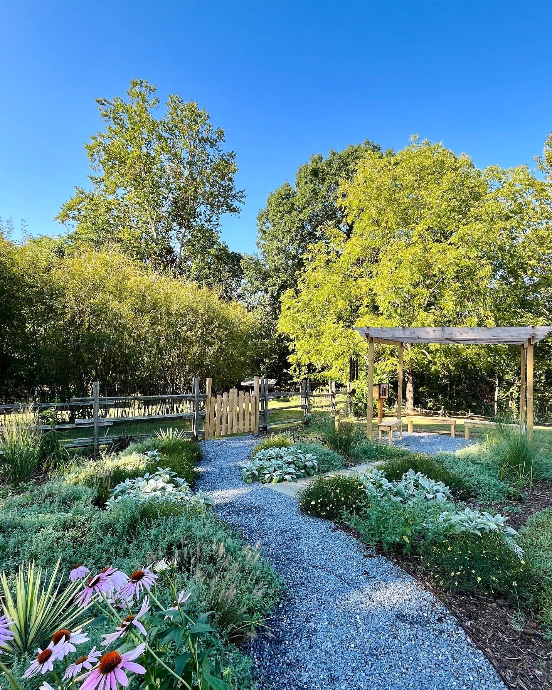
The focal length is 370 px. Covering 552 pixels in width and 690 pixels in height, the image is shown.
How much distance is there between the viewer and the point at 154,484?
12.5 ft

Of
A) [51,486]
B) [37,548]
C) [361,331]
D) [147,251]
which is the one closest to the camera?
[37,548]

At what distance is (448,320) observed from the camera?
909 centimetres

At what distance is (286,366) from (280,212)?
269 inches

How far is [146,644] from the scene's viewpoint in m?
1.02

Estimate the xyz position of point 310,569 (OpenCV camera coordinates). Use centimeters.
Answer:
(26, 168, 276)

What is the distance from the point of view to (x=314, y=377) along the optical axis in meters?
11.3

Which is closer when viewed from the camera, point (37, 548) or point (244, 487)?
point (37, 548)

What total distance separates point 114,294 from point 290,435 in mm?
4905

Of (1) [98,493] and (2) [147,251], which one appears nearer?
(1) [98,493]

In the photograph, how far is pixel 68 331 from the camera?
728cm

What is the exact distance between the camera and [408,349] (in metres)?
9.68

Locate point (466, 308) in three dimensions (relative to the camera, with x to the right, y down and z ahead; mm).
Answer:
(4588, -880, 8903)

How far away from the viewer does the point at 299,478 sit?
4.89 metres

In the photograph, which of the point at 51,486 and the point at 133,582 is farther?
the point at 51,486

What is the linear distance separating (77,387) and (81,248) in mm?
3774

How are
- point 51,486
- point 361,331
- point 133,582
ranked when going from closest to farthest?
point 133,582 < point 51,486 < point 361,331

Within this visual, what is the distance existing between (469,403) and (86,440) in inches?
440

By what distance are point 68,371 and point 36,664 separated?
7.29 m

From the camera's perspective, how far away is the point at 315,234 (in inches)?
613

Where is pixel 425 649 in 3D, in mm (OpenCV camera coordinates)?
(818, 1664, 2017)

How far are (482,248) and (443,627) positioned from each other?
8.54m

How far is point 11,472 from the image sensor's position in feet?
13.9
